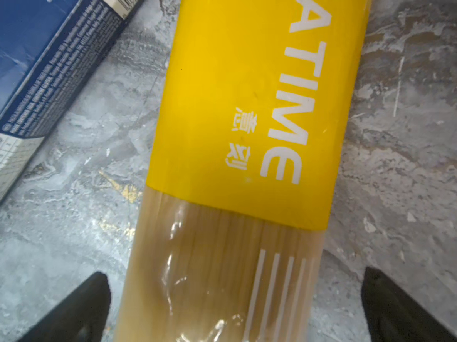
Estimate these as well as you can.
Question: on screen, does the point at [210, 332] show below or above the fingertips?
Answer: Below.

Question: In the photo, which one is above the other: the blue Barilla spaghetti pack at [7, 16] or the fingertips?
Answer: The blue Barilla spaghetti pack at [7, 16].

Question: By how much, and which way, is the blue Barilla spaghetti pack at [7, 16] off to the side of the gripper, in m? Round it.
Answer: Left: 0.09m.

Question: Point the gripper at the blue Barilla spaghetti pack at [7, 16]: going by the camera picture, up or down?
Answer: Up.

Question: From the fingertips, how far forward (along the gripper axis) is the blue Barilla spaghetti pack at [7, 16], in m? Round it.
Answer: 0.05m.

